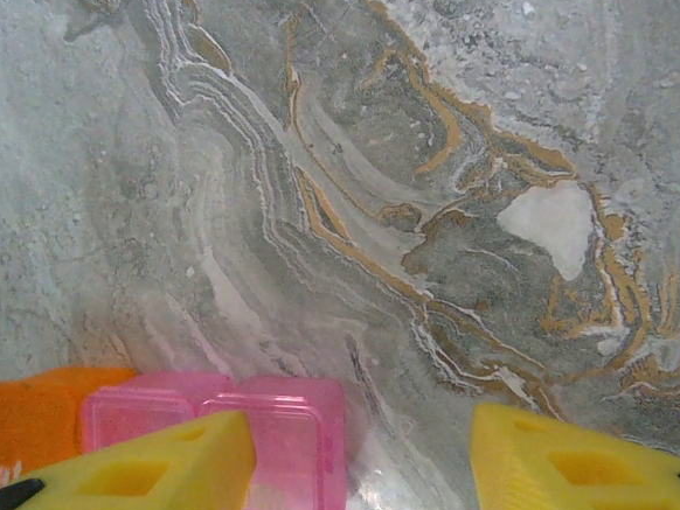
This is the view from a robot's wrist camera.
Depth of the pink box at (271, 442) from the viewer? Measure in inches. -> Looks like 3.9 in.
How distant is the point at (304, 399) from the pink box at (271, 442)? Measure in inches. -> About 0.5 in.
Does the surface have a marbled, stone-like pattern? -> Yes, it does.
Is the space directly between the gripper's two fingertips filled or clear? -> The space between the two fingertips looks clear, with no object clamped there.
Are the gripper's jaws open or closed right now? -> They're open.
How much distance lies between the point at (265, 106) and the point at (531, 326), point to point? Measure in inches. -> It comes to 3.2 in.
